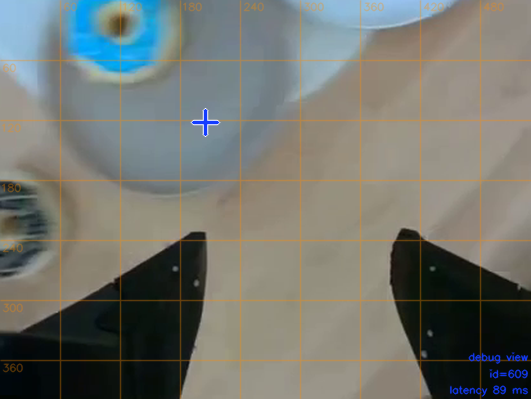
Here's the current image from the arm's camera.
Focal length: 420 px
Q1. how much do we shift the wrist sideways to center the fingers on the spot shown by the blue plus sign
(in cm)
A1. left: 4.4cm

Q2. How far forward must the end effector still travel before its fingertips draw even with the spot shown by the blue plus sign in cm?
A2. 22.6cm

